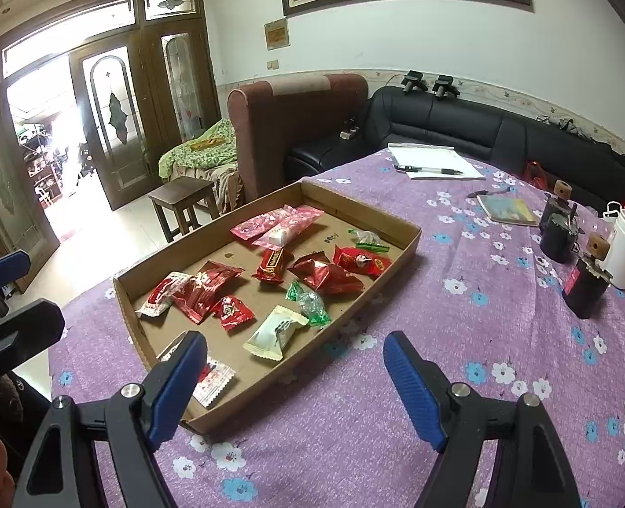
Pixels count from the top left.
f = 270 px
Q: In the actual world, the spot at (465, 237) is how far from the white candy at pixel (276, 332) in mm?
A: 289 millimetres.
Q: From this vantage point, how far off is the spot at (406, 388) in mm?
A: 86 millimetres.
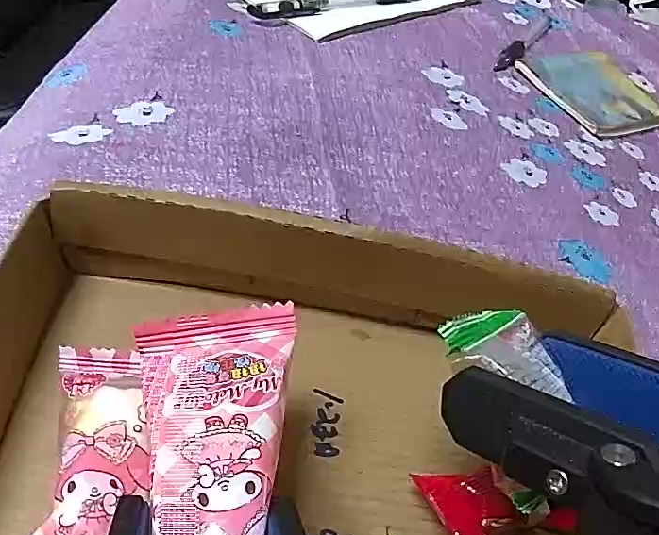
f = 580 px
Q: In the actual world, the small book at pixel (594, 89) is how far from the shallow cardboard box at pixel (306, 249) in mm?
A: 300 millimetres.
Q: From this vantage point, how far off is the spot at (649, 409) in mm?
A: 122 millimetres.
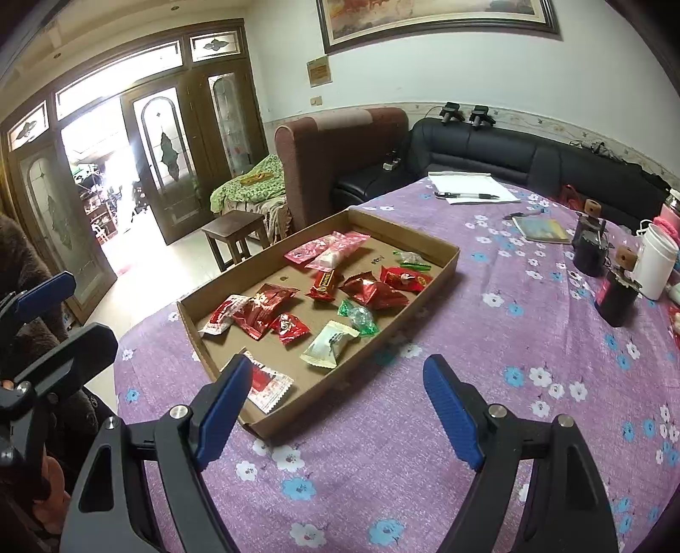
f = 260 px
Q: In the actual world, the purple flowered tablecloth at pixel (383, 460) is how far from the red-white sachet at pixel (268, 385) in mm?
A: 117 millimetres.
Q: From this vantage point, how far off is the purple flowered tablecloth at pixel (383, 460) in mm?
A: 162 millimetres.
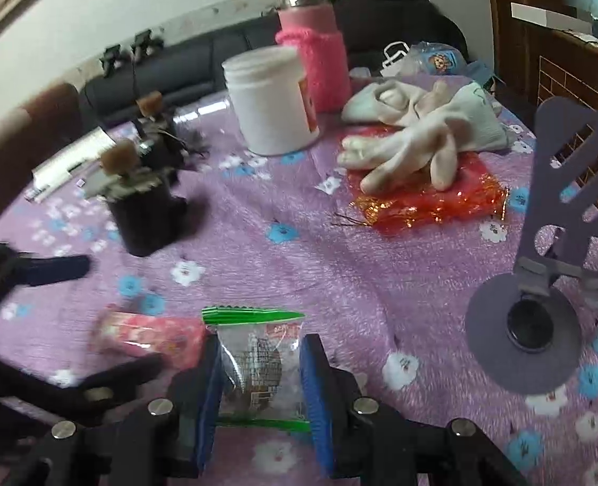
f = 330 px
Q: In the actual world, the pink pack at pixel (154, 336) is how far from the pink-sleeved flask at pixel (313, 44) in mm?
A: 341 millimetres.
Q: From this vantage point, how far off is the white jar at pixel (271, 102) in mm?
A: 299 millimetres.
